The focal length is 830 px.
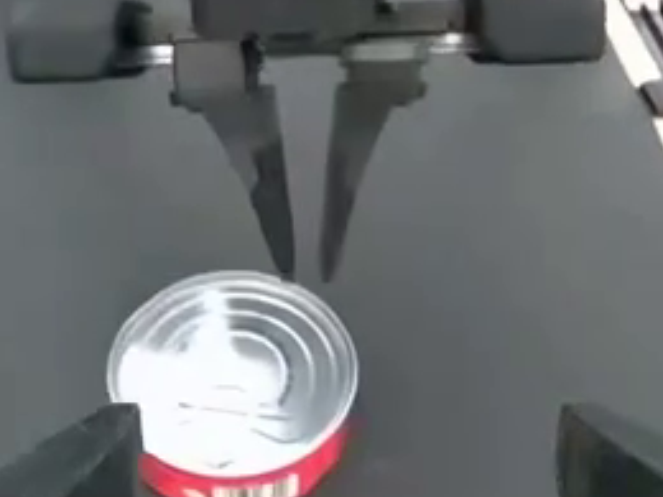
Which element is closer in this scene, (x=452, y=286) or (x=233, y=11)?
(x=233, y=11)

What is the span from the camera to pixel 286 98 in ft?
1.475

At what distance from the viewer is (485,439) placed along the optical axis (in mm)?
314

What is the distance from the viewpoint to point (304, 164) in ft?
1.361

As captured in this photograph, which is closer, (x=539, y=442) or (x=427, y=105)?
(x=539, y=442)

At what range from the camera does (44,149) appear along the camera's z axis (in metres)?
0.412

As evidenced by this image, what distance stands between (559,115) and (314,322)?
223mm

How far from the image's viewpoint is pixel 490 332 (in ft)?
1.147

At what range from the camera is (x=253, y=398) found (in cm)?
28.2

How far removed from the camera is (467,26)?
26.3 cm

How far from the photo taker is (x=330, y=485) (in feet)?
0.969

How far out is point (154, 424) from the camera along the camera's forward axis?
0.271 metres

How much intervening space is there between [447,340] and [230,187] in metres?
0.130

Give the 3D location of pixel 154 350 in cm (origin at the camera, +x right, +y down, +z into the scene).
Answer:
(-6.4, 3.6, 28.9)

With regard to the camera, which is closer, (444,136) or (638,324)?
(638,324)

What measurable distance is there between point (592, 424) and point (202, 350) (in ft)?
0.690

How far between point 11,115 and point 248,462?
0.257m

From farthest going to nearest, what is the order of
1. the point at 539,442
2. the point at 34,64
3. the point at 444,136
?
1. the point at 444,136
2. the point at 539,442
3. the point at 34,64

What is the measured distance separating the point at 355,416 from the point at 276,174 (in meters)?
0.099

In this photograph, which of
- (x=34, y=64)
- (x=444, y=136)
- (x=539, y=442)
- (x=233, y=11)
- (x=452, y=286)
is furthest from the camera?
(x=444, y=136)

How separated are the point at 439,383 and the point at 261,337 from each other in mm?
79

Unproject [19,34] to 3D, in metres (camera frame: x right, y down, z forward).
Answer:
(-0.102, -0.069, 0.265)

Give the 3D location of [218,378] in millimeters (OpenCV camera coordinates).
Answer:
(-40, 46, 287)
